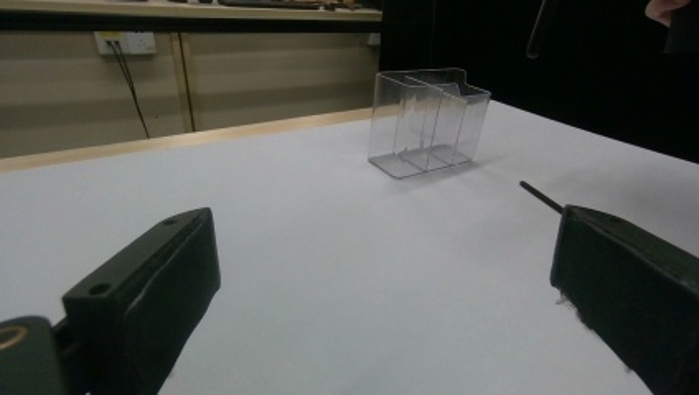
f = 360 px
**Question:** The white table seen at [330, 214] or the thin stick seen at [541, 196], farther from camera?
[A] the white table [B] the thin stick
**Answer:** B

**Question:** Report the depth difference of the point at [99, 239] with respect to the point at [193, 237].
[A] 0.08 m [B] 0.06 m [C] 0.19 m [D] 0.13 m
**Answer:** C

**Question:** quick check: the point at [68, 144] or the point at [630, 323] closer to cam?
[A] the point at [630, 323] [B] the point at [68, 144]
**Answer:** A

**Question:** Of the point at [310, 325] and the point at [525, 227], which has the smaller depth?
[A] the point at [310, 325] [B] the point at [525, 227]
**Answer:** A

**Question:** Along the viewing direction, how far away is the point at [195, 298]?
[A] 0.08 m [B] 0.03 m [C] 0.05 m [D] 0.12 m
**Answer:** A

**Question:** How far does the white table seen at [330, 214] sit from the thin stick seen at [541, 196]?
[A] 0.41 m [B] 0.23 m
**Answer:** B

